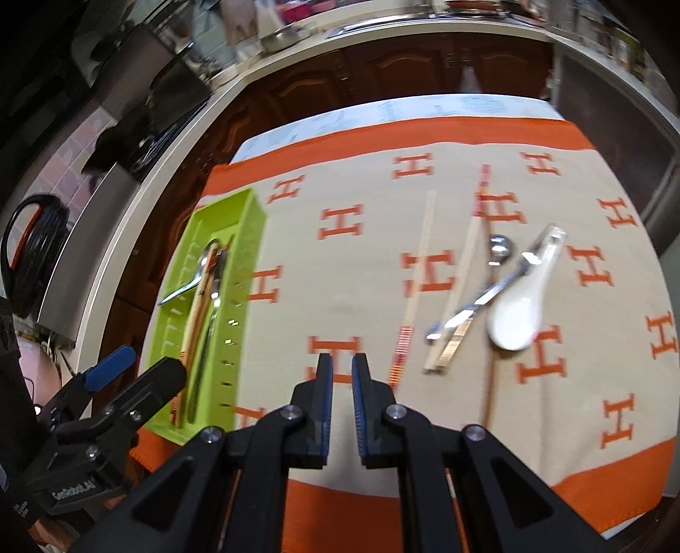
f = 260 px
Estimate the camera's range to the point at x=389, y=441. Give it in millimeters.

approximately 67 mm

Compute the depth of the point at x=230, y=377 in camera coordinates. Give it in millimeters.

approximately 226 mm

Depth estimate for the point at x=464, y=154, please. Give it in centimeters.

approximately 26.7 cm

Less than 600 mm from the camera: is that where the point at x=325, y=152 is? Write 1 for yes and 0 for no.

1

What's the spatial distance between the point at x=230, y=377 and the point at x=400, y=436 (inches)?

approximately 8.1 in

